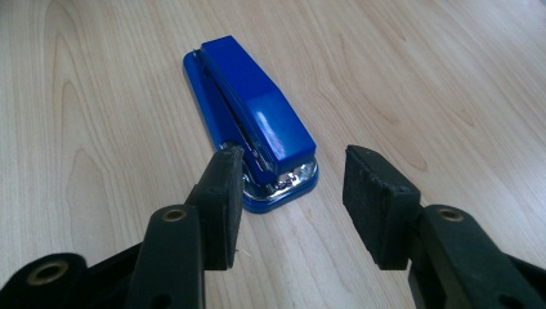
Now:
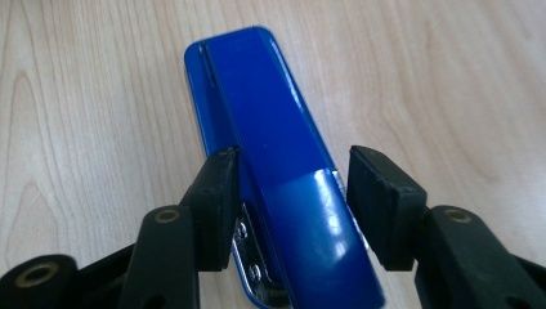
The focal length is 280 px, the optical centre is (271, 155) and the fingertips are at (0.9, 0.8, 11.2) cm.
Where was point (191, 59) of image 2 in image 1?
[188, 63]
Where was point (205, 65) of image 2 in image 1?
[198, 63]
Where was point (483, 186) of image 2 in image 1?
[389, 126]
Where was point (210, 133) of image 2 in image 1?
[210, 116]
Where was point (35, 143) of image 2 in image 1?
[81, 124]
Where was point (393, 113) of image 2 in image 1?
[325, 88]
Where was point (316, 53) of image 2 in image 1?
[270, 56]
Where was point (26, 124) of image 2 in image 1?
[73, 113]
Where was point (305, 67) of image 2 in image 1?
[264, 65]
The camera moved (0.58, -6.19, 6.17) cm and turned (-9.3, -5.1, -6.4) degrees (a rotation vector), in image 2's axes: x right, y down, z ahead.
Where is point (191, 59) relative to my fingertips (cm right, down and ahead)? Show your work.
Match in image 1: (188, 63)
Lens distortion: small
Corrected for the turn = (188, 63) rotated by (9.3, 5.1, 6.4) degrees = (223, 4)
Disparity in y = 4 - 59 = -55 px
Pixels from centre = 4 - 155 = -151 px
Depth = (focal length × move down - pixels from centre × move ahead) / disparity = (280 × (-6.19) - (-151) × 6.17) / (-55) = (-1733.2 - (-931.67)) / (-55) = -801.53 / (-55) = 14.6 cm
Right of the camera = (x - centre x) × depth / focal length = (191 - 271) × 14.6 / 280 = -4.2 cm
Down from the camera = (y - centre y) × depth / focal length = (59 - 155) × 14.6 / 280 = -5.0 cm
Offset = (right, down, depth) - fingertips = (-4.2, -5.0, 14.6) - (0.9, 0.8, 11.2) = (-5.1, -5.8, 3.4) cm
Would the fingertips close on that exact spot? no
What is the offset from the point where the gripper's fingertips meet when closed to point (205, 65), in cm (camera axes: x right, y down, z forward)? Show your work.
Match in image 1: (198, 63)
Lens distortion: small
Corrected for the turn = (198, 63) rotated by (9.3, 5.1, 6.4) degrees = (234, 5)
Disparity in y = 5 - 65 = -60 px
Pixels from centre = 5 - 155 = -150 px
Depth = (focal length × move down - pixels from centre × move ahead) / disparity = (280 × (-6.19) - (-150) × 6.17) / (-60) = (-1733.2 - (-925.5)) / (-60) = -807.7 / (-60) = 13.5 cm
Right of the camera = (x - centre x) × depth / focal length = (205 - 271) × 13.5 / 280 = -3.2 cm
Down from the camera = (y - centre y) × depth / focal length = (65 - 155) × 13.5 / 280 = -4.3 cm
Offset = (right, down, depth) - fingertips = (-3.2, -4.3, 13.5) - (0.9, 0.8, 11.2) = (-4.1, -5.1, 2.3) cm
Would the fingertips close on that exact spot? no
